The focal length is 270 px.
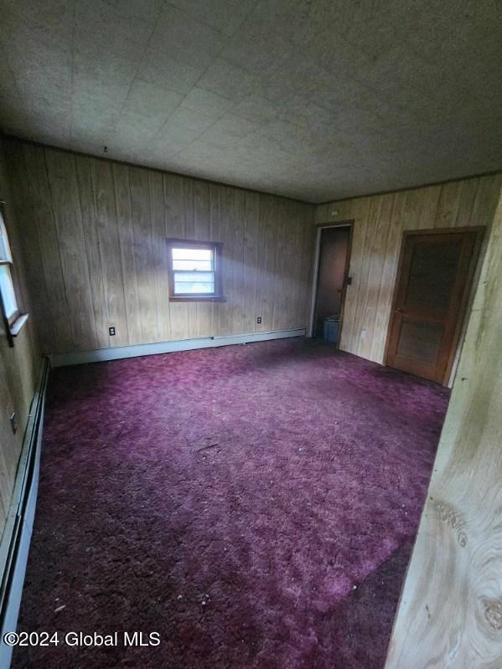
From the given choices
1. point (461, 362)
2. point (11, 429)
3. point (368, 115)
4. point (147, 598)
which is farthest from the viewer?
point (368, 115)

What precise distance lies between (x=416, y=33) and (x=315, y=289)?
160 inches

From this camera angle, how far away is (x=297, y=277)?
5.14 metres

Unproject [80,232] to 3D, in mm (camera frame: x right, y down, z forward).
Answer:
(-2057, -1230, 3271)

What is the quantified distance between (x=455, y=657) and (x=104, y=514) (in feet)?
5.38

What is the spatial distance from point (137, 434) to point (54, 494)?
0.66 meters

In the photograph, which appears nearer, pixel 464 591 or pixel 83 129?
pixel 464 591

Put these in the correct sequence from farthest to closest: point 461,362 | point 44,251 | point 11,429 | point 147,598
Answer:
1. point 44,251
2. point 11,429
3. point 147,598
4. point 461,362

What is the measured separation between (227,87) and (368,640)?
9.91 ft

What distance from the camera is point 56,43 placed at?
151cm

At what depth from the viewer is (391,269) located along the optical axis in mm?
3867

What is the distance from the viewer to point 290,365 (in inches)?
155

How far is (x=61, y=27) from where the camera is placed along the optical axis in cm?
141

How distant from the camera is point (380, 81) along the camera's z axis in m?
1.66

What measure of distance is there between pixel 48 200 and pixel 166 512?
3436mm

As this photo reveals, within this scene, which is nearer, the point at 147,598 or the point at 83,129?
the point at 147,598

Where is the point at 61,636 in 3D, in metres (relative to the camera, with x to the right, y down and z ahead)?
(-0.72, 1.16, 1.04)

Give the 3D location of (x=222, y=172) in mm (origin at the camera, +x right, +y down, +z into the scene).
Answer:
(-369, -2104, 3518)

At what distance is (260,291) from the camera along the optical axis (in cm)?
480

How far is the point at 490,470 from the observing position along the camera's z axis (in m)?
0.49

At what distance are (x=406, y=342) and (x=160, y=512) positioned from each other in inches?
142

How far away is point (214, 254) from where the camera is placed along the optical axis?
4.27 m

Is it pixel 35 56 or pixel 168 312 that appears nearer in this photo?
pixel 35 56
